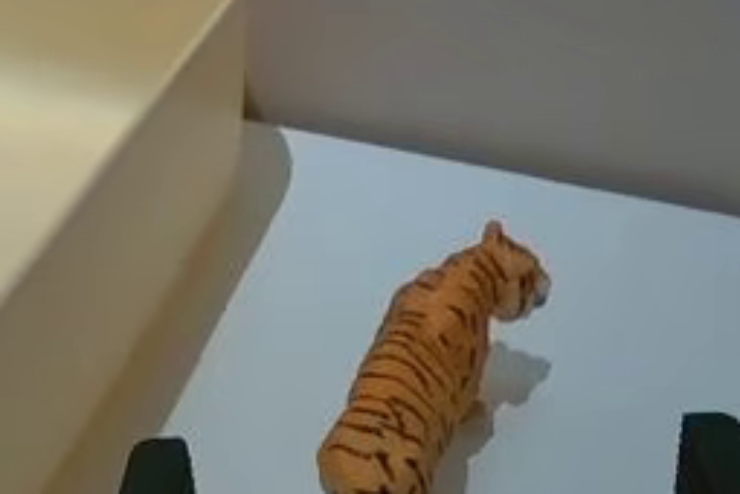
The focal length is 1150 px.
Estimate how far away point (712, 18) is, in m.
0.346
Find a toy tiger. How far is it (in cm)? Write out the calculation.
Position in the image: (410, 408)
Edge pixels: (327, 436), (432, 486)
Size in pixels = √((432 - 327)² + (486 - 436)²) = 116 px
True size ≈ 2.4 cm
Depth = focal length × true size / size in pixels = 1150 × 2.4 / 116 = 23.8 cm
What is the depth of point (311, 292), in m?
0.326
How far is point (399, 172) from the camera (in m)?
0.365
